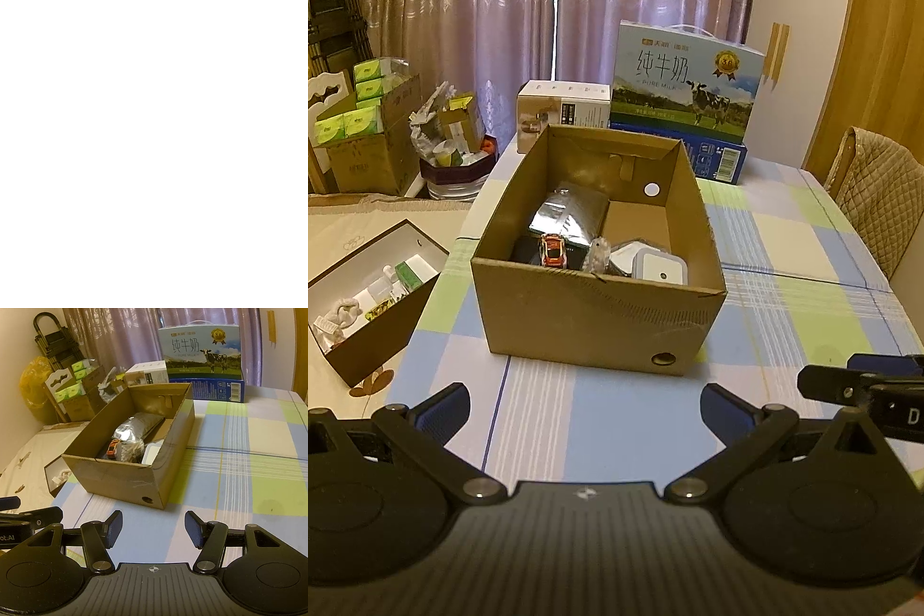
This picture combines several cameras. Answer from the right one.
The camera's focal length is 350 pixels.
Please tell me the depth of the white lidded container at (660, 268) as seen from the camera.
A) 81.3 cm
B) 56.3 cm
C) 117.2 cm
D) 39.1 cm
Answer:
D)
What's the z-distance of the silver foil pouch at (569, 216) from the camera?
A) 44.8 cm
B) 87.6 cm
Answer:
A)
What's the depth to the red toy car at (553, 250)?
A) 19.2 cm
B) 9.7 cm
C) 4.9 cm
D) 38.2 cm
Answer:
D)
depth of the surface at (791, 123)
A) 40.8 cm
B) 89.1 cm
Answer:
B)
